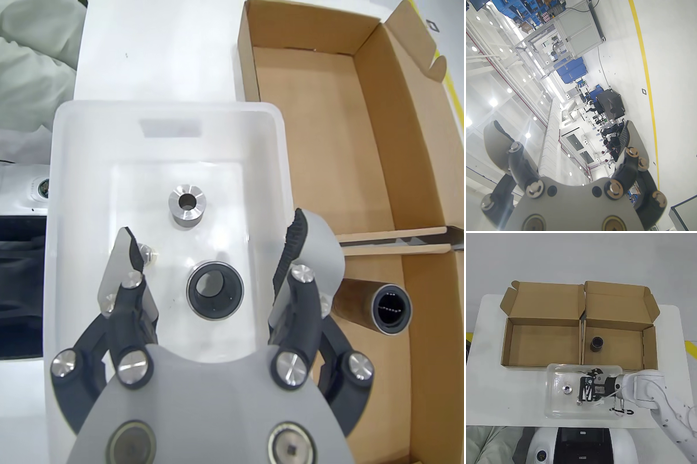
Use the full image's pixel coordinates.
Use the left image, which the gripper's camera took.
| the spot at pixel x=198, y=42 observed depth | 12 in. |
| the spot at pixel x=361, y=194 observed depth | 12 in. |
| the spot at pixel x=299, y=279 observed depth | 3 in. |
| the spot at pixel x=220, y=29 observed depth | 12 in. |
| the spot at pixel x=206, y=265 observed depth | 7 in. |
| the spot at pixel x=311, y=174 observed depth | 12 in. |
